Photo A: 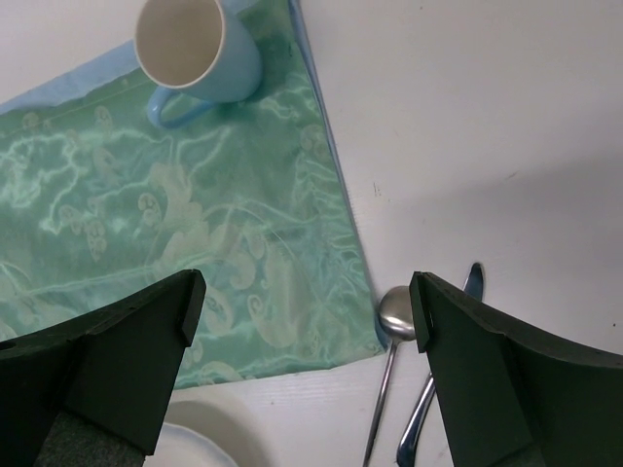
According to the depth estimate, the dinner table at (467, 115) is 343 millimetres from the camera.
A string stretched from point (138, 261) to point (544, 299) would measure 421 millimetres.
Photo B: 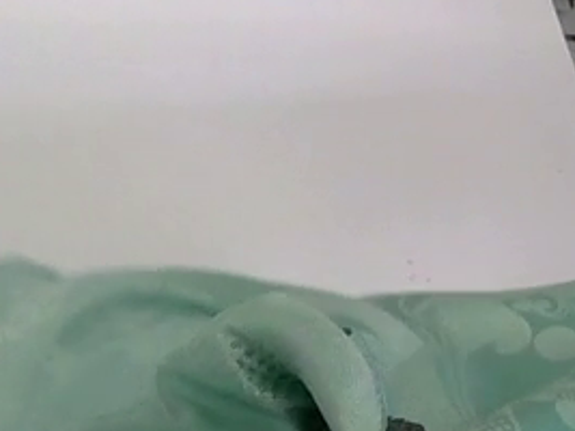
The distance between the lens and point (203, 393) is 162 millimetres.
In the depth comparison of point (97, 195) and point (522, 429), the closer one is point (522, 429).
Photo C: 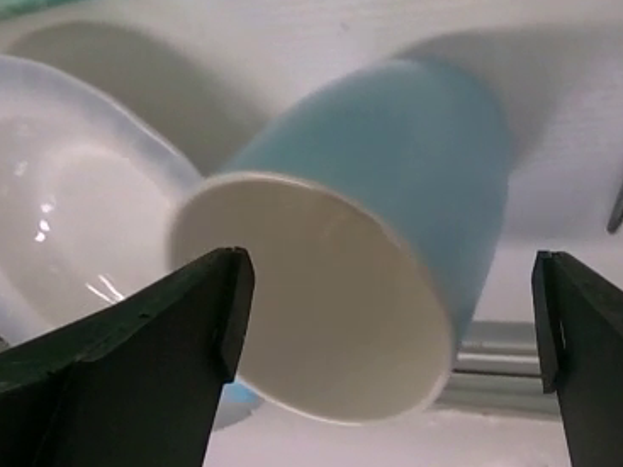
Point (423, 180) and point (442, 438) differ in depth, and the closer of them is point (423, 180).
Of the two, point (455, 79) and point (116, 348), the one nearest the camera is point (116, 348).
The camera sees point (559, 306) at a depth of 130 millimetres.
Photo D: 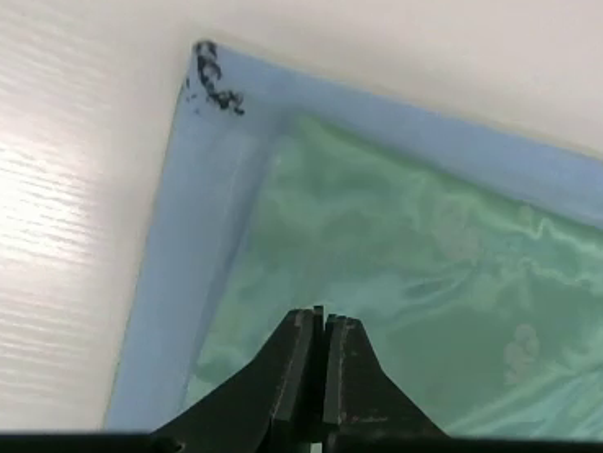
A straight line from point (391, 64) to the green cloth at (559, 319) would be 143 millimetres long.
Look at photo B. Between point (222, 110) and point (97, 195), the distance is 123 millimetres.
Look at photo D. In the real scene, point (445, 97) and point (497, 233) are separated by 65 millimetres, point to point.
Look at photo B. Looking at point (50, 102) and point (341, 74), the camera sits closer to point (50, 102).
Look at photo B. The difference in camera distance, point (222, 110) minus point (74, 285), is 109 millimetres.
